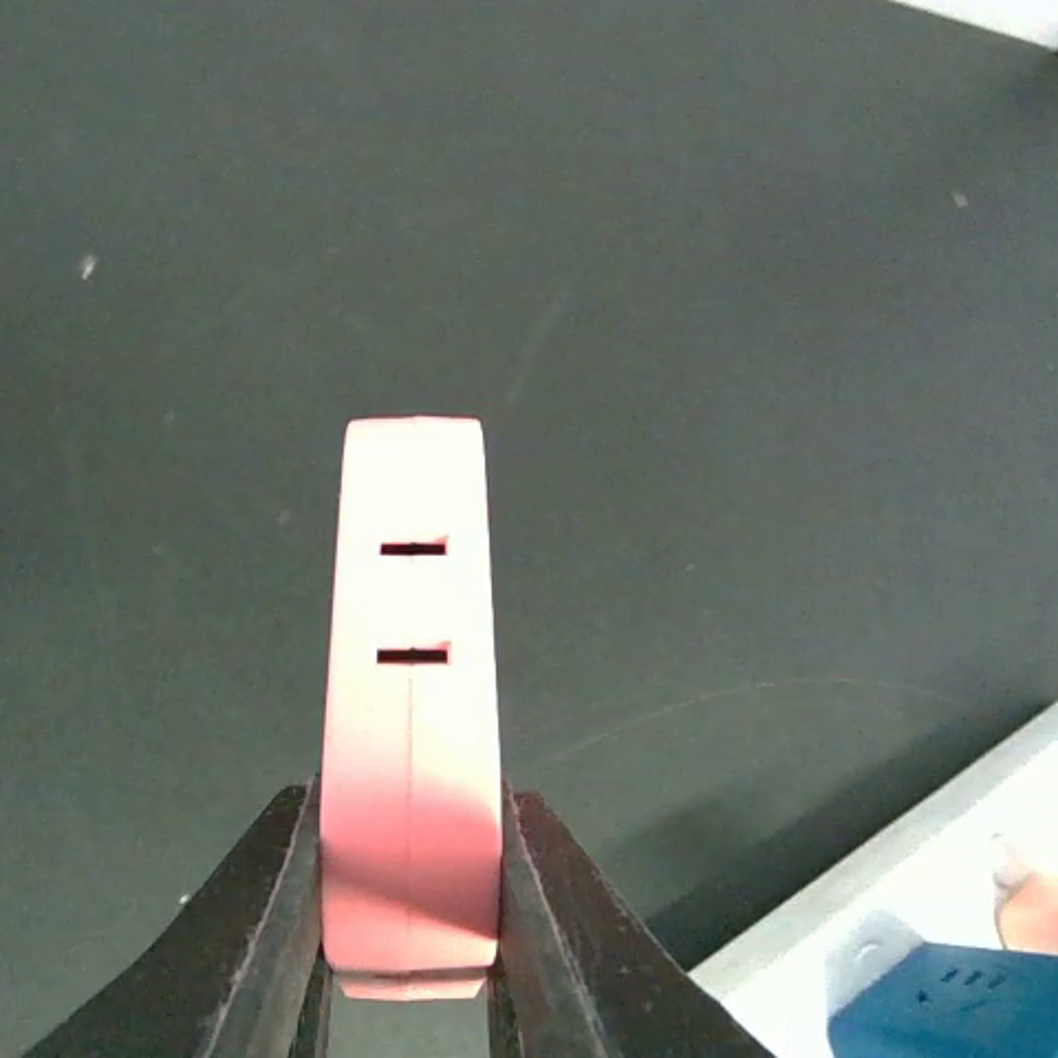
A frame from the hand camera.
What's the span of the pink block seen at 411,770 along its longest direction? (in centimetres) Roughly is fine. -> 6cm
